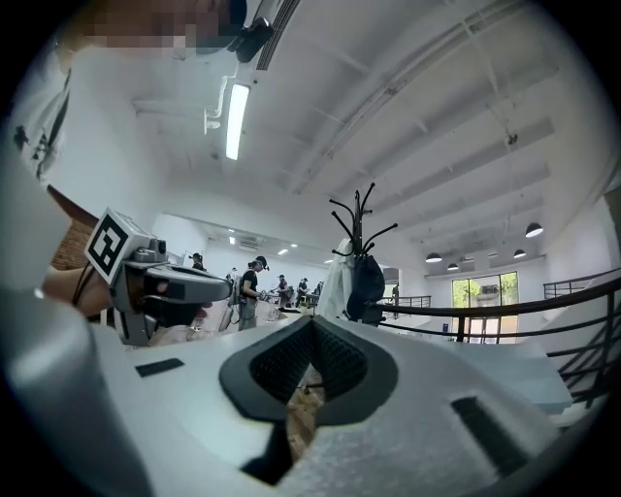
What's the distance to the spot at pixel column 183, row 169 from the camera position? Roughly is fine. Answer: 2.6 m.
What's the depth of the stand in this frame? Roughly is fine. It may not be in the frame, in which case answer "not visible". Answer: 0.8 m.
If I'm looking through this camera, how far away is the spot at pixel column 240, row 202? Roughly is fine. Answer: 3.2 m.
